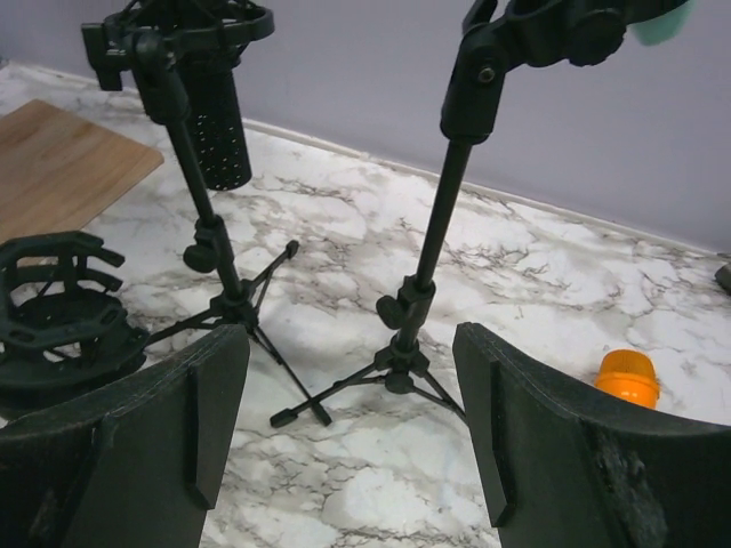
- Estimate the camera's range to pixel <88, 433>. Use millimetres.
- 67 mm
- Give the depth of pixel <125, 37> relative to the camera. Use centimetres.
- 20.0 cm
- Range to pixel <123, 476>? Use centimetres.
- 7.6 cm
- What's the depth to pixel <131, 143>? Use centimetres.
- 55.7 cm
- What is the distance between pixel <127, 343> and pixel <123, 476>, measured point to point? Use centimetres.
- 19.7 cm
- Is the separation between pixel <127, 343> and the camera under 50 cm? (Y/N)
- Y
